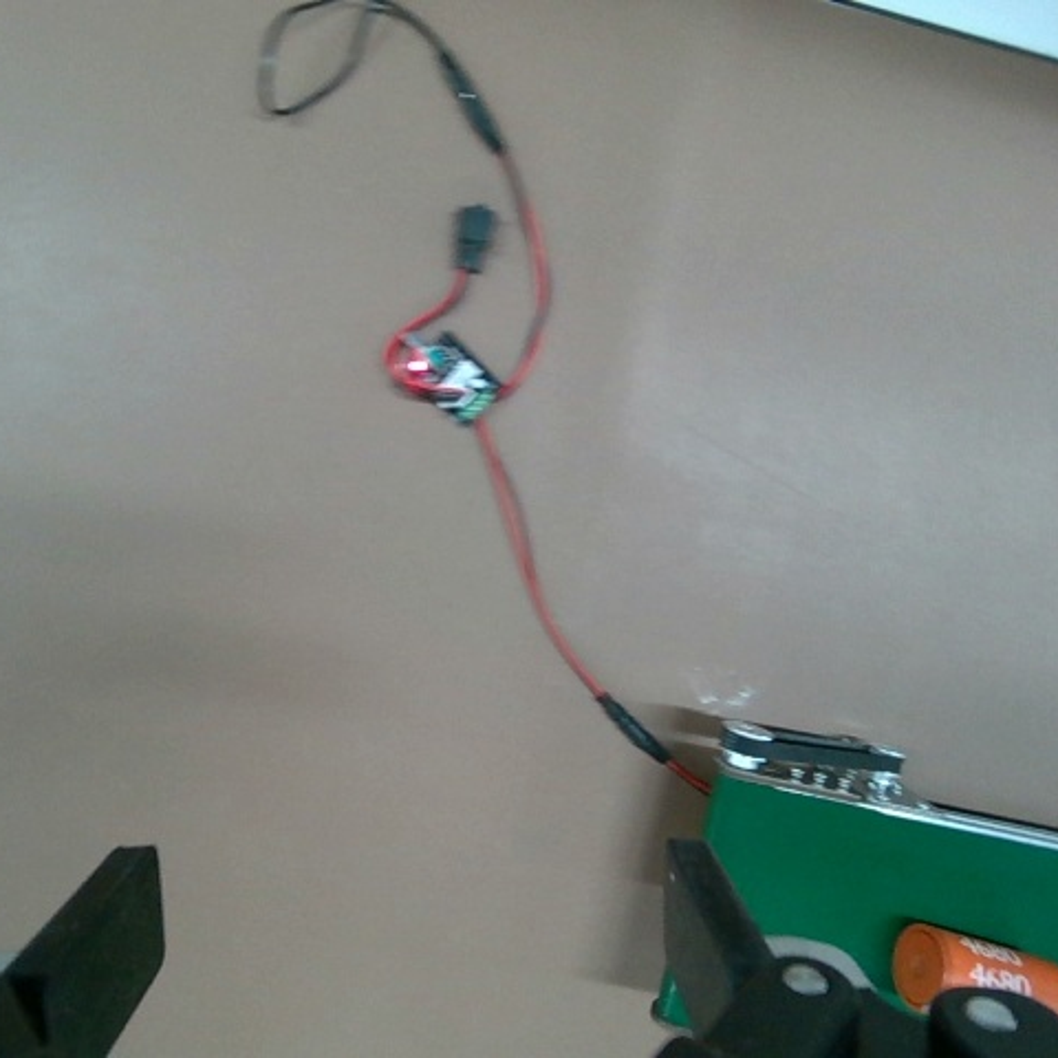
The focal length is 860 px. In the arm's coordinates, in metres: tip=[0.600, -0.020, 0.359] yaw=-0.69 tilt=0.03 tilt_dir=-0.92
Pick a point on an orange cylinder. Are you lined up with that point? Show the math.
Orange cylinder: pixel (933, 959)
Where the gripper would land: (438, 582)
Error right in the picture ≈ 0.268 m
Error up in the picture ≈ -0.203 m
Picture right, in the arm's axes = (cos(yaw), sin(yaw)) = (cos(-0.69), sin(-0.69)) = (0.771, -0.637)
Picture up, in the arm's axes = (-sin(yaw), cos(yaw)) = (0.637, 0.771)
Move = error right × picture right + error up × picture up = 0.268 × (0.771, -0.637) + (-0.203) × (0.637, 0.771) = (0.077, -0.327) m
Goal = tip + move = (0.600, -0.020) + (0.077, -0.327) = (0.677, -0.347) m
Distance to move = √(0.077² + (-0.327)²) = 0.336 m
Lined up (within 0.02 m)? 0.336 ≥ 0.02, so no
